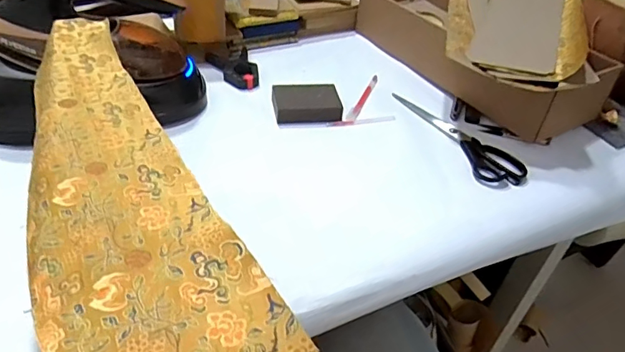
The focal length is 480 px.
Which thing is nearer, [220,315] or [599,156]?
[220,315]

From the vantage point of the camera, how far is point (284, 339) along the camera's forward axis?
0.846 ft

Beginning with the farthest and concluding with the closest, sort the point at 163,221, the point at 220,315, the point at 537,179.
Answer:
1. the point at 537,179
2. the point at 163,221
3. the point at 220,315

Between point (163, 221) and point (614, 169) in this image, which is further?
point (614, 169)

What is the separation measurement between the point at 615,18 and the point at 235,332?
0.82m

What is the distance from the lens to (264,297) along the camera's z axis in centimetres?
27.1

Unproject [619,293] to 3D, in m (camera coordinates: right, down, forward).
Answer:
(0.895, 0.341, 1.412)

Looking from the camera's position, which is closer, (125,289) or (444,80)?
(125,289)

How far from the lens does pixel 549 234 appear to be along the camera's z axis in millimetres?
634

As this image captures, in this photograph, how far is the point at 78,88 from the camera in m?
0.42

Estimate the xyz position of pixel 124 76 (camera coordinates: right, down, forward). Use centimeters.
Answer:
(-17.5, -9.2, 44.5)

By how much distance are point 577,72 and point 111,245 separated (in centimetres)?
59.6

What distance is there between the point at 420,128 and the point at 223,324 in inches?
20.41

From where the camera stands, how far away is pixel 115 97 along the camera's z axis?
41.7cm

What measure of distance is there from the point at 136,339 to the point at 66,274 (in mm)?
69

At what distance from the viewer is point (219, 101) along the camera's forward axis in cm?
72.9

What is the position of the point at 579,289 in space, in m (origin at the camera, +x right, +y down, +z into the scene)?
(0.799, 0.339, 1.449)

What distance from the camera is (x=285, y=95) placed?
72.3 cm

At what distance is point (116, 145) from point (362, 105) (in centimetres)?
45.2

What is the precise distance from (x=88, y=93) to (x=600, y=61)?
2.245 feet

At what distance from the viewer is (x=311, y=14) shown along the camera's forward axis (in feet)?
2.92

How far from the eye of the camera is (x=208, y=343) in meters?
0.25

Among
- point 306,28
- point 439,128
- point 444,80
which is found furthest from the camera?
point 306,28
